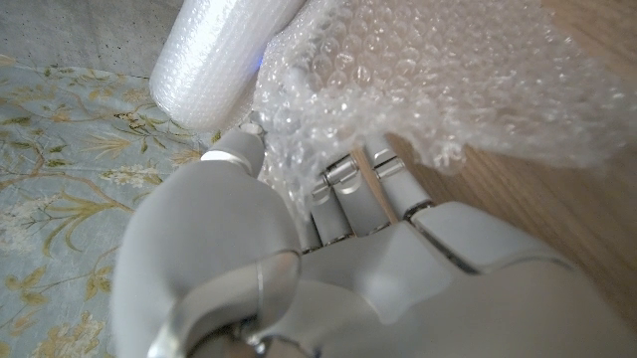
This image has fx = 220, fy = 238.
Input: depth check: the spot at (x=67, y=257) beyond the spot at (x=84, y=161)?
Output: no
Input: depth of the spot at (x=106, y=254)
Measure in mm. No need to be exact. Reply in plain English.
Output: The camera is separated from the spot at (x=106, y=254) by 399 millimeters.
Input: quick q: the spot at (x=81, y=178) under 200 millimeters from the cam?
Output: no
Input: Find the depth of the spot at (x=105, y=267). Measure in mm. No need to be exact. Reply in plain English.
Output: The camera depth at the spot at (x=105, y=267) is 385 millimeters.
